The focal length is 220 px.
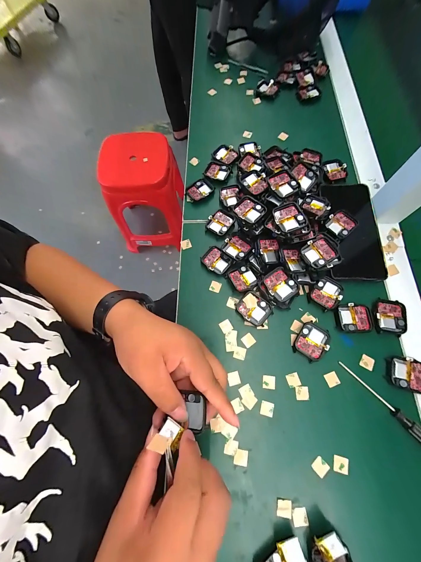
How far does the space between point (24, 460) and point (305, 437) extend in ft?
0.901

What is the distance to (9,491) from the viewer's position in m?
0.156

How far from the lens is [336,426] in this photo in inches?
10.26

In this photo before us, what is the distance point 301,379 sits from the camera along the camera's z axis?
11.00 inches

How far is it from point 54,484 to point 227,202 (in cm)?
39.1

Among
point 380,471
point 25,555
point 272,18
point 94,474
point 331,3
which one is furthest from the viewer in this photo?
point 272,18

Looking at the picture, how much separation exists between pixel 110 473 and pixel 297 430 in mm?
208

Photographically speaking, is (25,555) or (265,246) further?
(265,246)

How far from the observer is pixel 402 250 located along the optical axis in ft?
1.075

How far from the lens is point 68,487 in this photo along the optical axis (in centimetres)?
19.4

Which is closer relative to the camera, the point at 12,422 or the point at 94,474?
the point at 12,422

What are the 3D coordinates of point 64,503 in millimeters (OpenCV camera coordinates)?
(-126, 192, 189)

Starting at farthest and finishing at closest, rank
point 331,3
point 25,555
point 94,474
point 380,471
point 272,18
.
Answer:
point 272,18 > point 331,3 > point 380,471 > point 94,474 > point 25,555

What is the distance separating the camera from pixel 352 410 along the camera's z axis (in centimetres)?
26.5

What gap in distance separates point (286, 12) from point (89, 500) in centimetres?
97.9

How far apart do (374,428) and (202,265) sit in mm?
296

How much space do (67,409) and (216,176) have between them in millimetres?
386

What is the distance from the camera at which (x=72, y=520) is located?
190 mm

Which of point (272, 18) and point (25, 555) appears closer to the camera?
point (25, 555)

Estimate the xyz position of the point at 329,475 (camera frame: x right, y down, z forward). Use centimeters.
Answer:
(13.4, 21.7, 24.6)

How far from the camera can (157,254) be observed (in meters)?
1.154

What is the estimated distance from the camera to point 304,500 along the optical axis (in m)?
0.238

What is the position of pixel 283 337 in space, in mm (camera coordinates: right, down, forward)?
(99, 77, 297)
